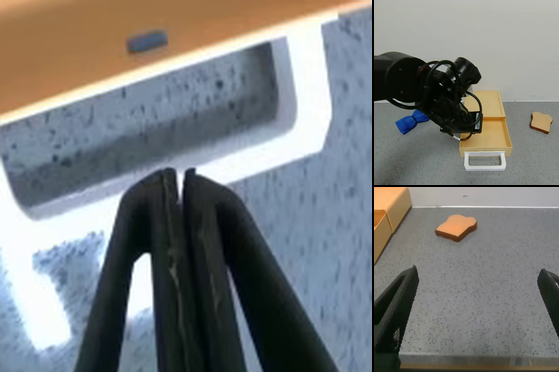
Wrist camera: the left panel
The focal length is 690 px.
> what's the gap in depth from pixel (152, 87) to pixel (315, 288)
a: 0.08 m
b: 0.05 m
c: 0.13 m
b
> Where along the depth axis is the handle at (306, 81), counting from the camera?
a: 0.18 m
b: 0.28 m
b
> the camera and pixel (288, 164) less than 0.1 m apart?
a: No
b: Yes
a
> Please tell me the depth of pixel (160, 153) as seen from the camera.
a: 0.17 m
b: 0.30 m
b
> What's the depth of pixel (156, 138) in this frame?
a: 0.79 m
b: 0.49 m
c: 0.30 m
c
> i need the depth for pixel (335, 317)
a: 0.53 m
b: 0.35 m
b
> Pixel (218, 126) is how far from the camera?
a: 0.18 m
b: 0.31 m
b
